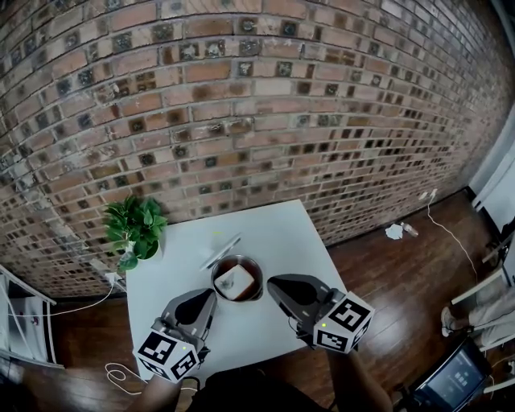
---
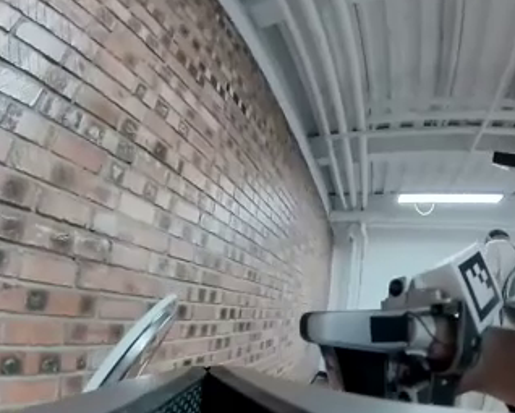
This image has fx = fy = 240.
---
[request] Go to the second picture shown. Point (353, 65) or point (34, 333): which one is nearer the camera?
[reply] Point (34, 333)
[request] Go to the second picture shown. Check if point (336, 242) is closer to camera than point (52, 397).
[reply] No
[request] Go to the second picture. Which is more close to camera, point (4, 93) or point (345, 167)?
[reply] Point (4, 93)
